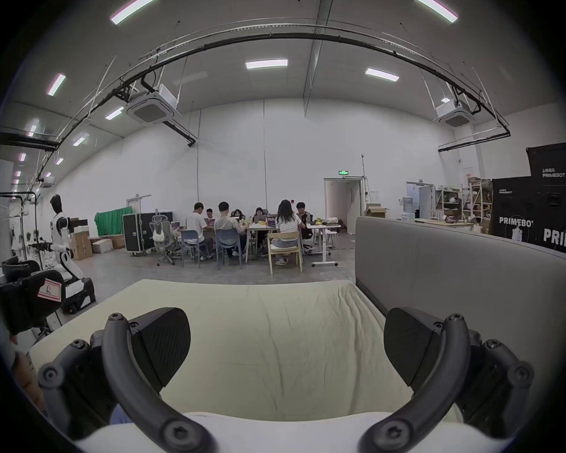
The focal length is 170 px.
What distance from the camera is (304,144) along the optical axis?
5813mm

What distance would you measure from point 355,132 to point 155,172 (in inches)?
325.29

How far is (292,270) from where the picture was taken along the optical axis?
3.089 meters

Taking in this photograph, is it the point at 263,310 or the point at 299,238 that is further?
the point at 299,238

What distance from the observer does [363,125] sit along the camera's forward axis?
18.675 feet

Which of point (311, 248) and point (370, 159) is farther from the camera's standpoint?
point (370, 159)

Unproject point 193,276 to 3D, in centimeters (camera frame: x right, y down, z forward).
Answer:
(-162.0, 90.3, 280.5)

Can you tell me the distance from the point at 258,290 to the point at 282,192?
5028 millimetres

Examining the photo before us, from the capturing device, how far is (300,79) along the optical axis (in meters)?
4.527

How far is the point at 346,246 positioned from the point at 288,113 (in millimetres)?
5177

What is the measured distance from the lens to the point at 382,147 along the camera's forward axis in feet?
18.953

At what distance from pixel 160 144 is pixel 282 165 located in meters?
5.445

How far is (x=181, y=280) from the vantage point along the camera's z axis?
2616 mm

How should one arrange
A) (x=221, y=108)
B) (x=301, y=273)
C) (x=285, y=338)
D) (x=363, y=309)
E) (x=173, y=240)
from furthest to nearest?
(x=221, y=108)
(x=173, y=240)
(x=301, y=273)
(x=363, y=309)
(x=285, y=338)

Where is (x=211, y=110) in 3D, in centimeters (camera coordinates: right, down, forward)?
(-291.8, -471.2, 566.6)

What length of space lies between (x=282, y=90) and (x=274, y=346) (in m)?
7.130

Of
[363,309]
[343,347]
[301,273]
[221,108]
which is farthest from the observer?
[221,108]

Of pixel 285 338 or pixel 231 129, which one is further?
pixel 231 129

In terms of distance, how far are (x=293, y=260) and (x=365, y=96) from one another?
21.905 ft

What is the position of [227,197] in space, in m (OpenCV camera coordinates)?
(-1.988, -1.047, 5.992)

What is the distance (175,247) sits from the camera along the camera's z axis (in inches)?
144.57

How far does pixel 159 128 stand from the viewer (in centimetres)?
567.8

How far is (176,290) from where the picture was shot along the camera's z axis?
1204 mm
